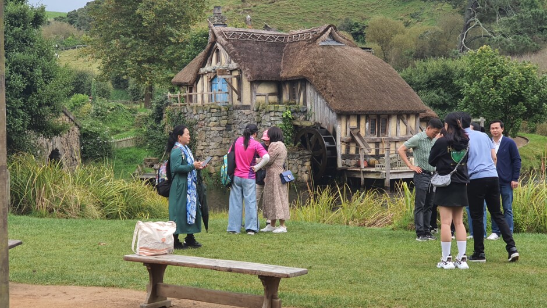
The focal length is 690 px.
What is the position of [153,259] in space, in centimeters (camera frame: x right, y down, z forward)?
(-117, 103, 675)

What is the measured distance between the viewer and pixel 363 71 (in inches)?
1182

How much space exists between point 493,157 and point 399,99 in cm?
2034

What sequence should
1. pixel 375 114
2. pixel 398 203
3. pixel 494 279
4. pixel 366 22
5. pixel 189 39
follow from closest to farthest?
1. pixel 494 279
2. pixel 398 203
3. pixel 375 114
4. pixel 189 39
5. pixel 366 22

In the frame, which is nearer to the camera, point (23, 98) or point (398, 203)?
point (398, 203)

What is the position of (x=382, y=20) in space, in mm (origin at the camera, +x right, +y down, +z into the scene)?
(8717, -10726, 55500)

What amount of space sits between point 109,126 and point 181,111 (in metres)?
6.84

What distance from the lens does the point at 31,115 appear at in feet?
60.8

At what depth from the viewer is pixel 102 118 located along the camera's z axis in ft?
135

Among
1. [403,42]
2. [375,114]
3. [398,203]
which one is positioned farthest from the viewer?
[403,42]

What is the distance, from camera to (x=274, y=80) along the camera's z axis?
31.8 metres

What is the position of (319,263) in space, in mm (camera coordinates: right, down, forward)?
(594, 1427, 8992)

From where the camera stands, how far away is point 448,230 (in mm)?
8211

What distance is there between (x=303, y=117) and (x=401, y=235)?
19.1m

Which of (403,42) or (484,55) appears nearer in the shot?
(484,55)

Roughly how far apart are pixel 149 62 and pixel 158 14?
306cm

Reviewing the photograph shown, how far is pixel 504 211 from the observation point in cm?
1038

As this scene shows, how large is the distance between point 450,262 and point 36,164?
35.1ft

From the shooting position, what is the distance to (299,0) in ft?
260

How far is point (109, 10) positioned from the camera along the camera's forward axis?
43.8 metres

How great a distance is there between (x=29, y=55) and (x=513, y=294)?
14933 millimetres

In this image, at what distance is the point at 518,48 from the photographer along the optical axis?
152ft

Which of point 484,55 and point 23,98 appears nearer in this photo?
point 23,98
